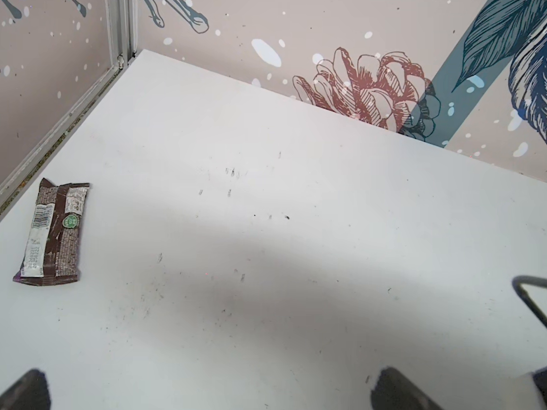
distance from camera to pixel [446, 58]: 23 inches
pixel [269, 294]/pixel [214, 156] farther from lens: Pixel [214, 156]
how much farther pixel [344, 169] is than pixel [34, 258]: 10 inches
Euclidean distance pixel [190, 185] to pixel [69, 171]: 6 inches
depth at pixel [69, 171]: 15 inches
